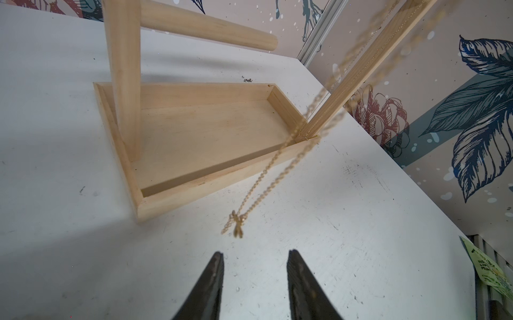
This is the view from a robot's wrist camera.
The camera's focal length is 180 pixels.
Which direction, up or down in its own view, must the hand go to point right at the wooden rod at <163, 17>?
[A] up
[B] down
[A] up
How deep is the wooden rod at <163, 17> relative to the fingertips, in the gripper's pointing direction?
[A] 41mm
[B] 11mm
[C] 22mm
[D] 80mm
[D] 80mm
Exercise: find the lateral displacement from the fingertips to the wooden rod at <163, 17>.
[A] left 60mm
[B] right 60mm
[A] left 60mm
